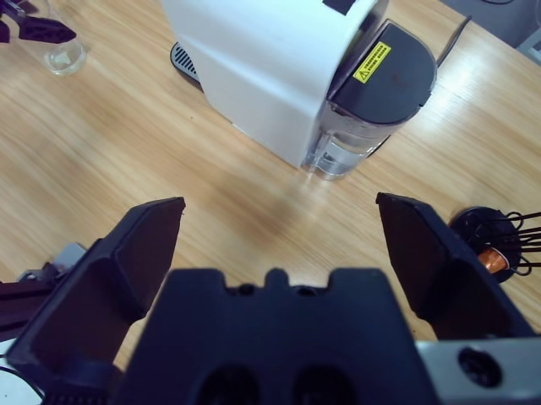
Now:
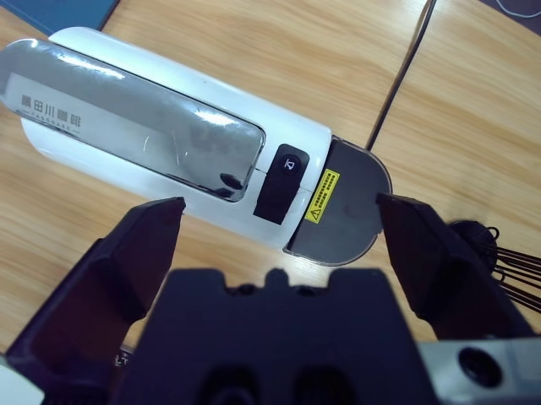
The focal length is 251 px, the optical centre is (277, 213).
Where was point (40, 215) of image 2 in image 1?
[79, 109]
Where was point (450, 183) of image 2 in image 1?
[473, 171]
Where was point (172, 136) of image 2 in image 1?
out of view
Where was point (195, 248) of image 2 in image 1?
[214, 173]
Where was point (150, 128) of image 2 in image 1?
out of view
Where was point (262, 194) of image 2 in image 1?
out of view
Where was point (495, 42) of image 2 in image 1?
[513, 69]
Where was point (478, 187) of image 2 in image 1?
[499, 181]
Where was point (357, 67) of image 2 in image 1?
hidden
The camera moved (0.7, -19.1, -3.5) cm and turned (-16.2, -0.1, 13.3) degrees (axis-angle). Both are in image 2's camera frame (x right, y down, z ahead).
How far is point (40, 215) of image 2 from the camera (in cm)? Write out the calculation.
Match in image 1: (79, 109)
Lens distortion: small
Corrected for the turn = (79, 109) rotated by (16.2, 0.1, -13.3) degrees = (20, 74)
Disparity in y = 74 - 215 = -141 px
Pixels from centre = 74 - 213 = -139 px
Depth = (focal length × move down - pixels from centre × move ahead) / disparity = (251 × (-19.1) - (-139) × (-3.5)) / (-141) = (-4794.1 - 486.5) / (-141) = -5280.6 / (-141) = 37.5 cm
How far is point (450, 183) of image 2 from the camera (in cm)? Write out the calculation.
Match in image 1: (473, 171)
Lens distortion: small
Corrected for the turn = (473, 171) rotated by (16.2, 0.1, -13.3) degrees = (472, 40)
Disparity in y = 40 - 183 = -143 px
Pixels from centre = 40 - 213 = -173 px
Depth = (focal length × move down - pixels from centre × move ahead) / disparity = (251 × (-19.1) - (-173) × (-3.5)) / (-143) = (-4794.1 - 605.5) / (-143) = -5399.6 / (-143) = 37.8 cm
